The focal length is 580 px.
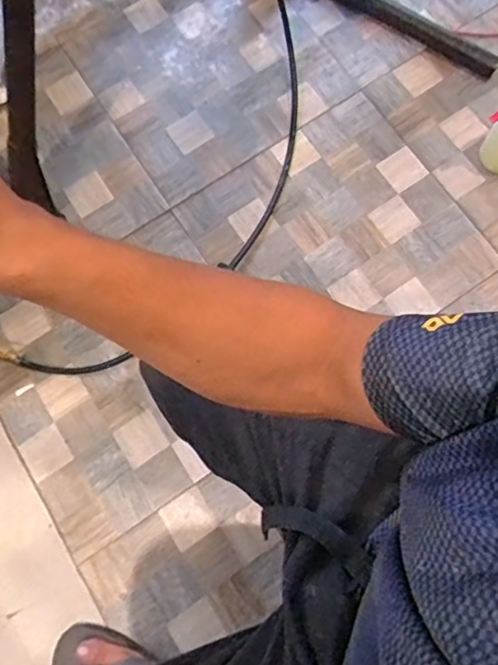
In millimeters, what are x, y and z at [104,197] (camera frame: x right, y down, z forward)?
(-249, -234, 1004)

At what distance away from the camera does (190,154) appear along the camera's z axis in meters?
1.002

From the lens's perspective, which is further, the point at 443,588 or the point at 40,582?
the point at 40,582

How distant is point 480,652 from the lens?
0.228m

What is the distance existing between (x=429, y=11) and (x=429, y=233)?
1.459 feet

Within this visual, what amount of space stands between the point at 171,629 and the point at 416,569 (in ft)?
2.182

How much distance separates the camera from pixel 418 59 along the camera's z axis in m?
1.006

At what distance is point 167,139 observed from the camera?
1.015 metres

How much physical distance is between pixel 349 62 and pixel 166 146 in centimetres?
36.8

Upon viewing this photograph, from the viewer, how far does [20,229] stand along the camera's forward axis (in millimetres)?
249

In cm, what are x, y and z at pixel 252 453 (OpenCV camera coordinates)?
(0.5, 12.4, 62.0)

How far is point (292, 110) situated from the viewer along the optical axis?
100.7cm

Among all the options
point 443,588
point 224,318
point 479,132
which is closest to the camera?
point 443,588

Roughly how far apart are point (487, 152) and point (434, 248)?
7.30 inches

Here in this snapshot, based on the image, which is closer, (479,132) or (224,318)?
(224,318)

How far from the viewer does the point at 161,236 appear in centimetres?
97.9

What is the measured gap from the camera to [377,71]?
3.314 ft

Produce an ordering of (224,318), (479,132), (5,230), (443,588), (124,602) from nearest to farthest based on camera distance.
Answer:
(5,230) → (443,588) → (224,318) → (124,602) → (479,132)

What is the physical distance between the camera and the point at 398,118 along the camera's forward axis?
987 mm

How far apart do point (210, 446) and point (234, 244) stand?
1.359 feet

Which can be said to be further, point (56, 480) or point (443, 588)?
point (56, 480)

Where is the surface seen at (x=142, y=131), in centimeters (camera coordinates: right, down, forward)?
(-19.0, -35.8, 102.2)

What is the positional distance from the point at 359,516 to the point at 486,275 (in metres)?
0.522
